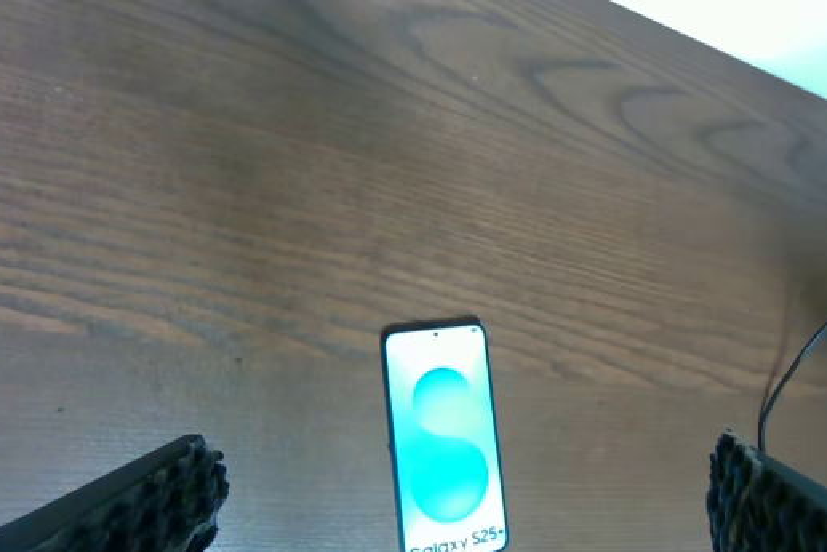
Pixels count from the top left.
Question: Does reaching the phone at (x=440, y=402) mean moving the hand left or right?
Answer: left

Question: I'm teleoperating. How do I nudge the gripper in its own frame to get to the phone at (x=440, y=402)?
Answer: left 0.020 m, down 0.151 m, forward 0.211 m

